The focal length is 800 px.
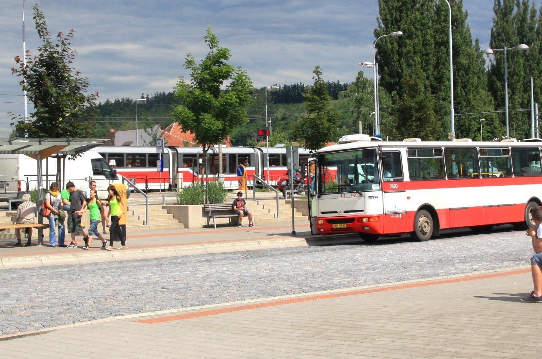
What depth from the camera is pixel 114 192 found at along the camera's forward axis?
19468mm

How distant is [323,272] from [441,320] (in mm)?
6463

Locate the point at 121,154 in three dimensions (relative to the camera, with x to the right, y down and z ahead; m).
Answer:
(-9.76, -1.65, 51.74)

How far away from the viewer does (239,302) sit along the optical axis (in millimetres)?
10857

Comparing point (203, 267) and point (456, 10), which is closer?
point (203, 267)

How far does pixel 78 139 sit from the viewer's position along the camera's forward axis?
2128cm

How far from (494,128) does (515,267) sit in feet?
135

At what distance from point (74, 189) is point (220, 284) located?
30.6 ft

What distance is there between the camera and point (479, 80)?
5825 cm

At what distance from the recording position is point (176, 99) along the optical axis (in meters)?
34.0

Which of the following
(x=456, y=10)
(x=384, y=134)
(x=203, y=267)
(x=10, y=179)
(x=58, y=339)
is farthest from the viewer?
(x=456, y=10)

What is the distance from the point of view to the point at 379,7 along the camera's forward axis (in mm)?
55040

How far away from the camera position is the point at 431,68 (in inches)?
2101

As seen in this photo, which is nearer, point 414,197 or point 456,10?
point 414,197

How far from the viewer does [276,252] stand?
19620 mm

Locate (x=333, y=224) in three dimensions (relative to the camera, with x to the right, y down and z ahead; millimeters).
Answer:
(1671, 1188, 21540)

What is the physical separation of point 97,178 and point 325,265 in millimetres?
22144

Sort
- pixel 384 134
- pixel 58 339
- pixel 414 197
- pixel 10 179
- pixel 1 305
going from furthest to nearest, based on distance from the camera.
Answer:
pixel 384 134 > pixel 10 179 > pixel 414 197 > pixel 1 305 > pixel 58 339

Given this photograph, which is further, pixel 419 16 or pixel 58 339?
pixel 419 16

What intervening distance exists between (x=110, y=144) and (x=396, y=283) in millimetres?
38230

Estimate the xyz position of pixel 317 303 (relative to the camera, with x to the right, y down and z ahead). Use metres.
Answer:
(0.58, 1.56, 10.16)

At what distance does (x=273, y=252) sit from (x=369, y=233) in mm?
3467

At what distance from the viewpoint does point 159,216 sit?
27.3m
